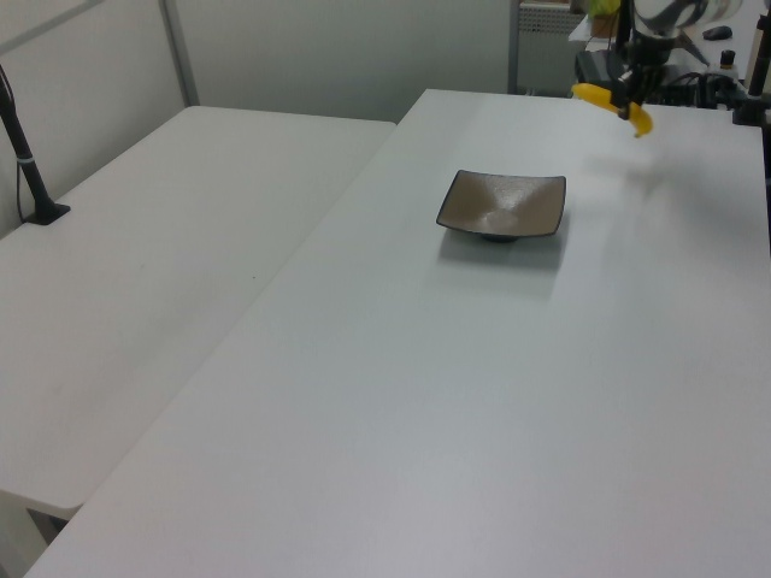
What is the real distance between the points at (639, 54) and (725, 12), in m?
0.176
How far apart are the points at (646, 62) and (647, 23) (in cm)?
16.0
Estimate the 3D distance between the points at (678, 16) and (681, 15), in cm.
0.4
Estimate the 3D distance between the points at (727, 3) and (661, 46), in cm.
15.4
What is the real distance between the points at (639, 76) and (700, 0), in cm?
27.2
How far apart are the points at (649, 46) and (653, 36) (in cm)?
1.7
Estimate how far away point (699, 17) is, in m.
1.176
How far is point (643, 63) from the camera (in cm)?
134.2
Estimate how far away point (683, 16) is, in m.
1.156
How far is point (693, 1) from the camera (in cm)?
110.6
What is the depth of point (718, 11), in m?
1.179
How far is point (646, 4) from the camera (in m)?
1.164
